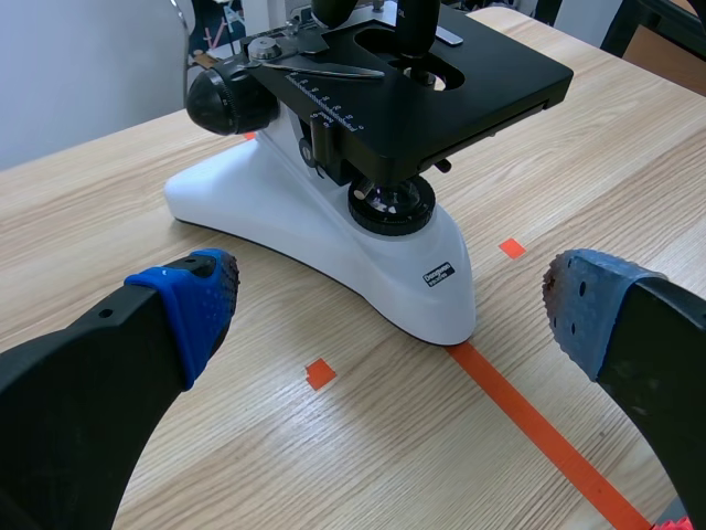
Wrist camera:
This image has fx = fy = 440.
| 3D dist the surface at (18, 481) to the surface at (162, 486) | 25.1 cm. |
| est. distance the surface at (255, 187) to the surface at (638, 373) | 32.5 cm. |
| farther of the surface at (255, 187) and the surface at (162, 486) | The surface at (255, 187). |
